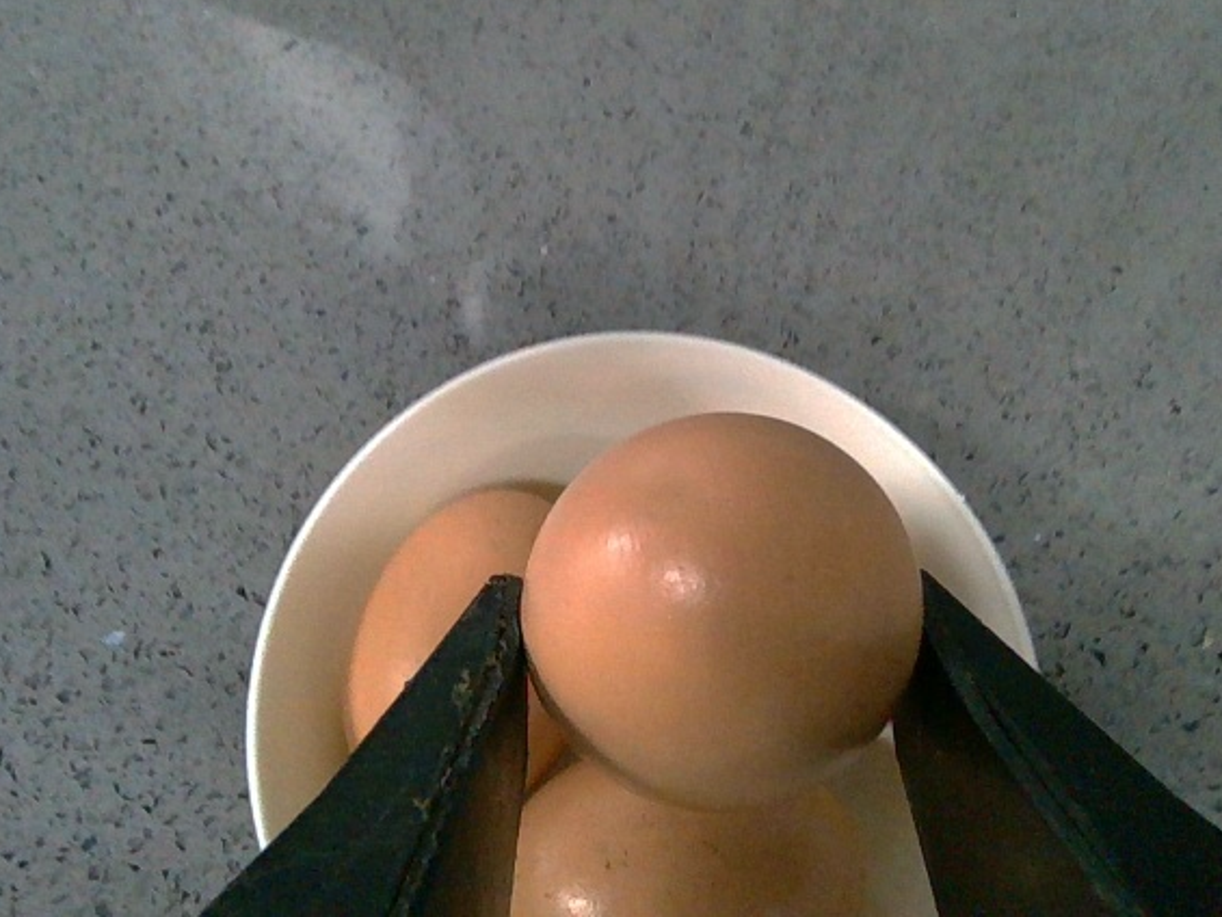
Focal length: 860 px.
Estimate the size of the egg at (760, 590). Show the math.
Physical span ≈ 4.1 cm
Endpoints: (543, 699), (901, 520)
Span in the image = √((901 - 543)² + (699 - 520)²) = 400 px
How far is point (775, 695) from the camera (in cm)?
7.7
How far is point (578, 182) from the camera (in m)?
0.242
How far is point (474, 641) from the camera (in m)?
0.085
